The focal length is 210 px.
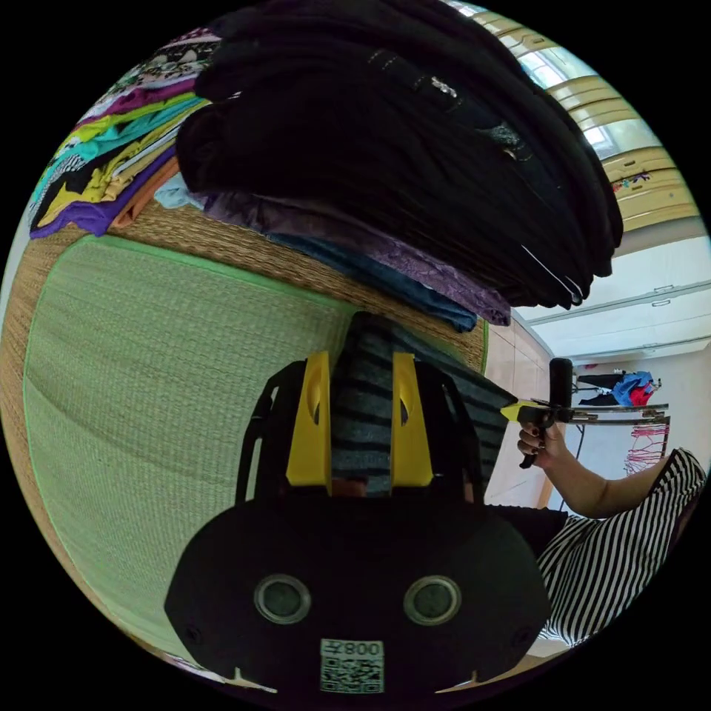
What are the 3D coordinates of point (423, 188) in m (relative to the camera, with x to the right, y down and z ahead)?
(0.041, -0.112, 0.104)

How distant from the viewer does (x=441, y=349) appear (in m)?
0.265

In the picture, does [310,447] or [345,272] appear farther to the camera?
[345,272]

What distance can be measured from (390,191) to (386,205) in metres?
0.015

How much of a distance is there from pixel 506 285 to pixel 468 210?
124 mm

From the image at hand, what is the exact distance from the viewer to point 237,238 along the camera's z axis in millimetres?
170

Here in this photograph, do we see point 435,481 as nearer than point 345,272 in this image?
Yes

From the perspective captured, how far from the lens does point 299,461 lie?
0.218 ft

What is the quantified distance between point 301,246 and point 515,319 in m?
1.813

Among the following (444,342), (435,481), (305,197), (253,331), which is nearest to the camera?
(435,481)

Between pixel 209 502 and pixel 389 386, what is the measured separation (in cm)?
20.3

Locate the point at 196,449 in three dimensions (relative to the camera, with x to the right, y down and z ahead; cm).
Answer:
(-14.2, 7.7, 13.8)

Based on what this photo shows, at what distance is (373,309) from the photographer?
23.0 cm

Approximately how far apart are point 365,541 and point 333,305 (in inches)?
7.82

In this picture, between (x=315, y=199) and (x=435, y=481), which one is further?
(x=315, y=199)

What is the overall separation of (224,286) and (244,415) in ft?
0.394

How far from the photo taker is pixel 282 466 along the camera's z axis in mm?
65

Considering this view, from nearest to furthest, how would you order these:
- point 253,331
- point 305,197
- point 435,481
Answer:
point 435,481 < point 305,197 < point 253,331

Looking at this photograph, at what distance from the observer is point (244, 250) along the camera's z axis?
17.3 centimetres

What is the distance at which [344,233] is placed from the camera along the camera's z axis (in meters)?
0.154

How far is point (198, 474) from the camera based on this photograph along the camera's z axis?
135 millimetres

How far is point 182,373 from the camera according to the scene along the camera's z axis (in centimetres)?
14.1

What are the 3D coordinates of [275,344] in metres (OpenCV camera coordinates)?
(-0.078, -0.016, 0.182)
